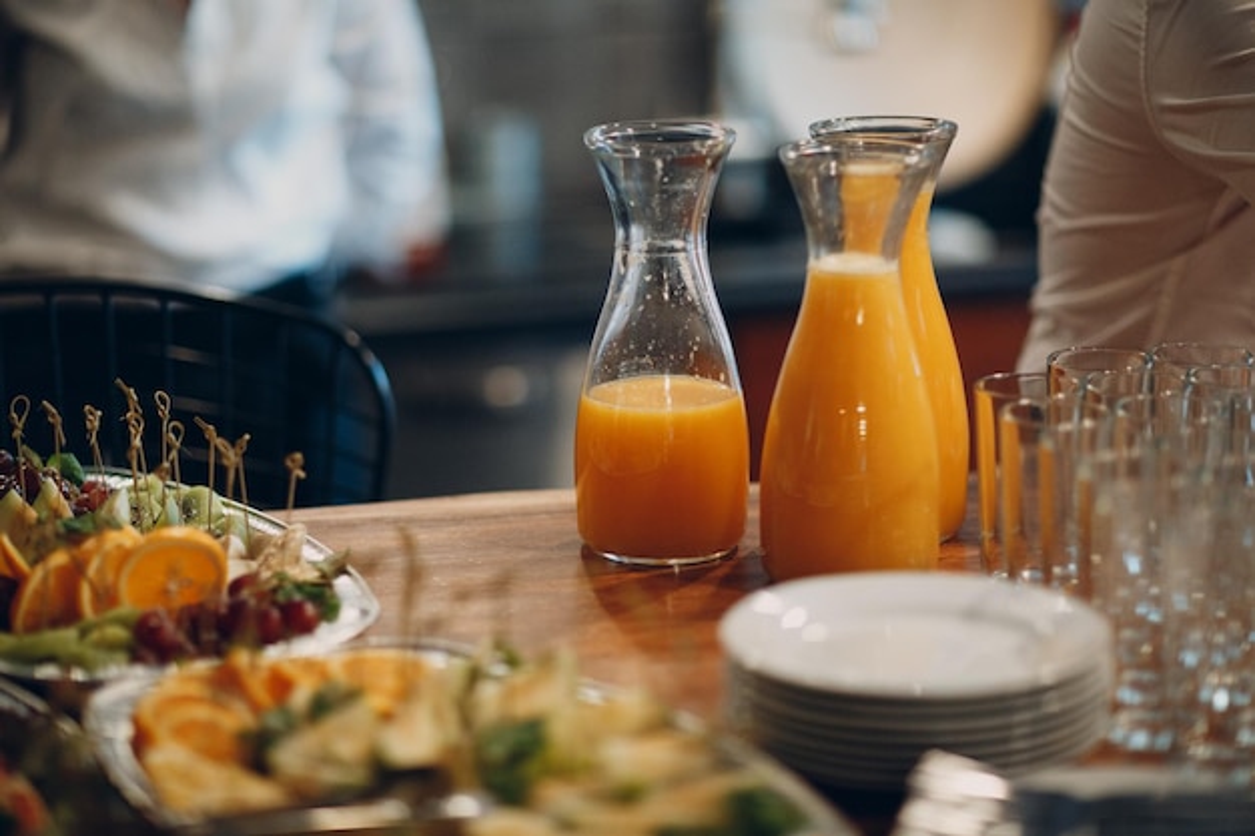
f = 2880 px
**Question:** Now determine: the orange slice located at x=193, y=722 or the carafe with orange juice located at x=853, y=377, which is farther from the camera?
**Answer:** the carafe with orange juice

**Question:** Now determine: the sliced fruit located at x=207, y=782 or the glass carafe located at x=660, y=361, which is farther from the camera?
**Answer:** the glass carafe

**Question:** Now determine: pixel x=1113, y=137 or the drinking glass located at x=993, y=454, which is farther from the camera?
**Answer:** pixel x=1113, y=137

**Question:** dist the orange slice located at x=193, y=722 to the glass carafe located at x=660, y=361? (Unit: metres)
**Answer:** 0.453 m

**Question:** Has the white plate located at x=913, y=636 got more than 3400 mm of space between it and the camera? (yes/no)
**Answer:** no

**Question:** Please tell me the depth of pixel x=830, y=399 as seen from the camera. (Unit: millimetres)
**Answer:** 1619 mm

